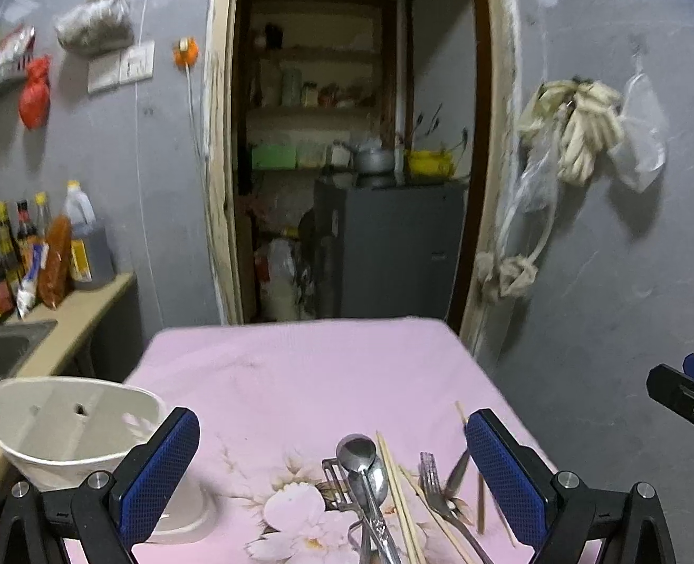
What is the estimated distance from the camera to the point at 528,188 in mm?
650

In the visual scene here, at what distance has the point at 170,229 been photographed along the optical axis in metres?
0.658

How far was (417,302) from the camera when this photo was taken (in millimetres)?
1329

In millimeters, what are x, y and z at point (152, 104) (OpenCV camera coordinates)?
(-410, -403, 536)

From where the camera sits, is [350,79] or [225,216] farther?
[350,79]

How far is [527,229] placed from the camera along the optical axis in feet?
2.559

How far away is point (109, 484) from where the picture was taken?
0.176ft

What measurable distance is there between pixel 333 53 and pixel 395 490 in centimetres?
211.9

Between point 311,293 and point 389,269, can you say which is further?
point 311,293

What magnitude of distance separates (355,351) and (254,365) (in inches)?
5.35

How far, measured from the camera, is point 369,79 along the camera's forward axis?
1.784m

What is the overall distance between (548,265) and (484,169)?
317 millimetres

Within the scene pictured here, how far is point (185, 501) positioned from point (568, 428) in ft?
2.894

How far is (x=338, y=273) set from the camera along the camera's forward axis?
125.0cm

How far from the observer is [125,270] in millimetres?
661

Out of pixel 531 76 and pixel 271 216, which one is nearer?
pixel 531 76

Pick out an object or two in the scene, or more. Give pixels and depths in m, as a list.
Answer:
- spoons (365, 464): 0.265 m

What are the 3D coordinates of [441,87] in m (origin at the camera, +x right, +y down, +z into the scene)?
(0.450, -0.931, 1.296)
